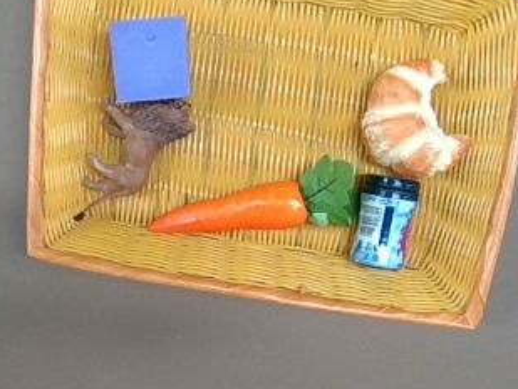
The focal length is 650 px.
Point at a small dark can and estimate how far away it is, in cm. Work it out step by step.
Location: (386, 197)
Opposite edges: (377, 267), (392, 176)
Apparent size = √((392 − 377)² + (267 − 176)²) = 92 px
Physical size ≈ 7.8 cm
Distance from the camera = focal length × physical size / apparent size = 650 × 7.8 / 92 = 55.1 cm
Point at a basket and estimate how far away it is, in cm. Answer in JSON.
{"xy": [297, 15], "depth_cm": 55.5}
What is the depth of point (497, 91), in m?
0.530
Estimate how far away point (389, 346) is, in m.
0.611
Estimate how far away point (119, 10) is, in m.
0.559
